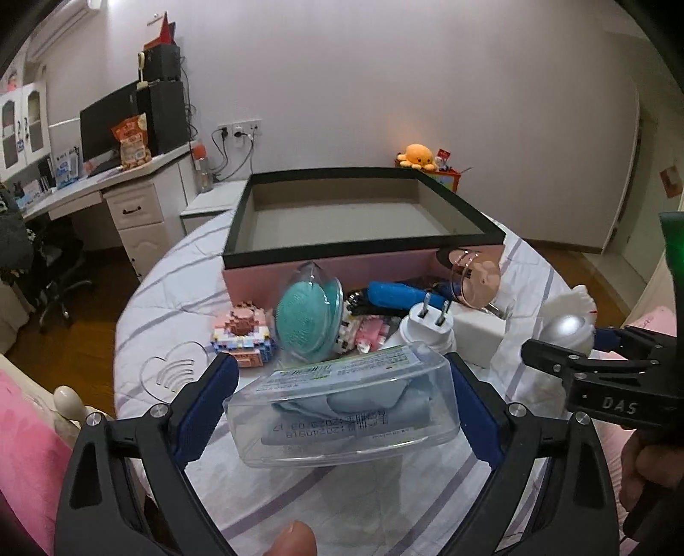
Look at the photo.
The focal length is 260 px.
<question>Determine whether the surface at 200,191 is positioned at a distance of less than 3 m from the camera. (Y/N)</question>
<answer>Y</answer>
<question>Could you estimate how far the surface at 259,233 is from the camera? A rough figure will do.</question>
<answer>0.33 m</answer>
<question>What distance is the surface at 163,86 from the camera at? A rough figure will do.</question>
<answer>0.75 m</answer>
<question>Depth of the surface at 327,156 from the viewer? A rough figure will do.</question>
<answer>1.33 m</answer>
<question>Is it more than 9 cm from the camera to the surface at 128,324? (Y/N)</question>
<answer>Y</answer>
